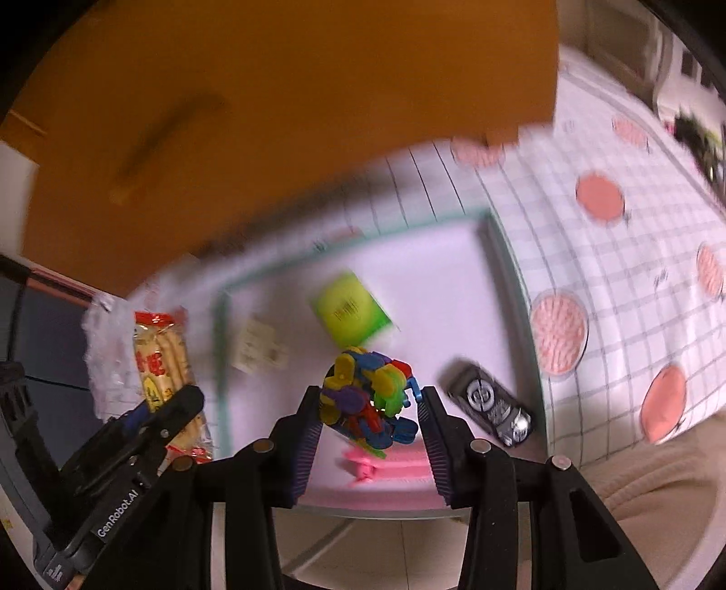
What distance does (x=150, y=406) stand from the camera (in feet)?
0.459

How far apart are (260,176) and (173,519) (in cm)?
17.3

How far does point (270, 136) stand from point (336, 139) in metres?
0.037

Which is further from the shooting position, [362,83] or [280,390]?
[280,390]

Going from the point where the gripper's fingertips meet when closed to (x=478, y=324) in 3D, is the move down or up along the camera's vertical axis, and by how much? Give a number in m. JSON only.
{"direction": "up", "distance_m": 0.032}

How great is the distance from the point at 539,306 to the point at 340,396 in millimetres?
186

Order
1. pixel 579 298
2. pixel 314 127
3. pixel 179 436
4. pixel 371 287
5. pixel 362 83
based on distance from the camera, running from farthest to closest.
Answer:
pixel 371 287, pixel 579 298, pixel 179 436, pixel 314 127, pixel 362 83

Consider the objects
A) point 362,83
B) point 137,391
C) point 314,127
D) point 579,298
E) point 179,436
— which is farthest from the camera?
point 137,391

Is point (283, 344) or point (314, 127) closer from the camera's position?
point (314, 127)

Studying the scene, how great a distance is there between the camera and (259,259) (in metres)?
0.337

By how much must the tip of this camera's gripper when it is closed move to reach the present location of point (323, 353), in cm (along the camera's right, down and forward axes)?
(-4.5, -0.3, 14.0)

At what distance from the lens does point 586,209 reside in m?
0.201

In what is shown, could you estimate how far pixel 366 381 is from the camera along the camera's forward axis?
0.118 metres

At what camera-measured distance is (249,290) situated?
0.328 m

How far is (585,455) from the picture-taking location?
156mm

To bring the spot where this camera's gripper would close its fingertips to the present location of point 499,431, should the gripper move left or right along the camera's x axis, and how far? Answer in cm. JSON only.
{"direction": "right", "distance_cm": 9.2}

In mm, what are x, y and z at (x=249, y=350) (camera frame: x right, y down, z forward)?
(-119, 31, 262)

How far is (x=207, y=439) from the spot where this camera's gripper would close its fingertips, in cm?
12.1

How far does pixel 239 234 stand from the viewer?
0.367m

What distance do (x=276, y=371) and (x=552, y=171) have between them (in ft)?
1.219

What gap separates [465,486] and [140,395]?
567 mm

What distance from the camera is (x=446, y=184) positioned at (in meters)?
0.266

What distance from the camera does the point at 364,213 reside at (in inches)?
11.57

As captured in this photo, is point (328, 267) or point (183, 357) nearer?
point (183, 357)

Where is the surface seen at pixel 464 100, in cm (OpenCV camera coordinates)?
(5.0, -11.4, 10.6)

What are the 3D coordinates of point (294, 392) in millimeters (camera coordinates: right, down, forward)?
(-76, 75, 272)

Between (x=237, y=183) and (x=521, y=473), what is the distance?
0.202 m
